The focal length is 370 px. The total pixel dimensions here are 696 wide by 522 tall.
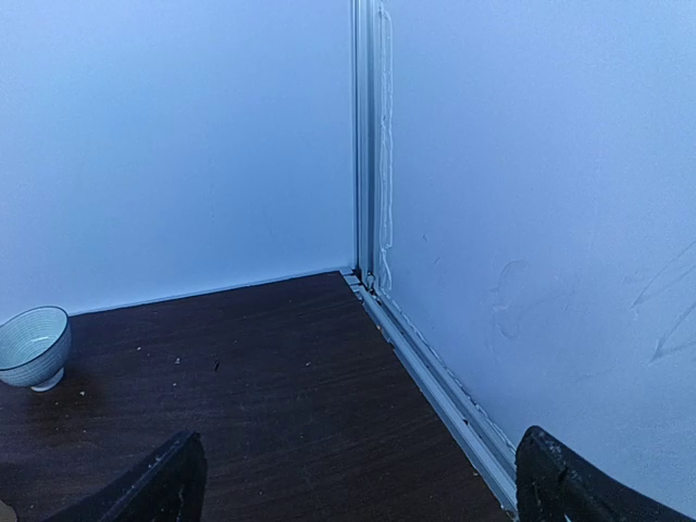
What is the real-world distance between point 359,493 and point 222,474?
103 millimetres

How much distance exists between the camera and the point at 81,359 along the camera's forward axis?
33.2cm

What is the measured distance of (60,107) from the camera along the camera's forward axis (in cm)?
33.1

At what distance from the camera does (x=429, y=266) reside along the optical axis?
410mm

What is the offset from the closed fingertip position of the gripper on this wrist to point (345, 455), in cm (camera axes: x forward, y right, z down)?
(16.3, -0.8, 9.6)

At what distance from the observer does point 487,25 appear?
246 millimetres

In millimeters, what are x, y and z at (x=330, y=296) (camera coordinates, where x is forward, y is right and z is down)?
(463, -29, 48)

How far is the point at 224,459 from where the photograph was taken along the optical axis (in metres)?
0.245

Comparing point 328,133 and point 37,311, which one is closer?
point 37,311

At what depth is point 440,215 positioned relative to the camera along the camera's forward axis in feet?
1.222

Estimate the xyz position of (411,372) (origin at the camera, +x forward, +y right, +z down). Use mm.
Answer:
(346, 57, 111)

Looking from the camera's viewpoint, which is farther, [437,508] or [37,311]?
[37,311]

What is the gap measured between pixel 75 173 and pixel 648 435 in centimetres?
61.5

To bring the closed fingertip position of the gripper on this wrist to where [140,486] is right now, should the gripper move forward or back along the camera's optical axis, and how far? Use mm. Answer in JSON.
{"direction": "back", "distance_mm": 30}

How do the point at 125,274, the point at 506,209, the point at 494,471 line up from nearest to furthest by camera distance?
the point at 494,471 → the point at 506,209 → the point at 125,274

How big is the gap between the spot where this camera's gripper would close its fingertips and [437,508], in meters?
0.177

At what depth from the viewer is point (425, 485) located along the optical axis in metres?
0.228

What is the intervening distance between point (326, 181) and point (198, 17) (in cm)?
27.8

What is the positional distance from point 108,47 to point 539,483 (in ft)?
1.737

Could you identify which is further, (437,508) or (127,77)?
(127,77)

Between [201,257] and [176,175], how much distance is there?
0.383 feet

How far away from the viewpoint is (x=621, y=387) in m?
0.182

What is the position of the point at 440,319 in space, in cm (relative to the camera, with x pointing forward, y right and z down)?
(39.8, 9.7, 6.7)

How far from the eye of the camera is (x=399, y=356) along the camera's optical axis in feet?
1.220

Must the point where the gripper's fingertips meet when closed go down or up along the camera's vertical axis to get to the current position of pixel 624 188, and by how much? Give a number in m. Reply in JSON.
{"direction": "up", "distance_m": 0.094}

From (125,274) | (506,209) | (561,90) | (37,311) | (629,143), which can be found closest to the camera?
(629,143)

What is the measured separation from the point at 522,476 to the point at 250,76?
1.526 feet
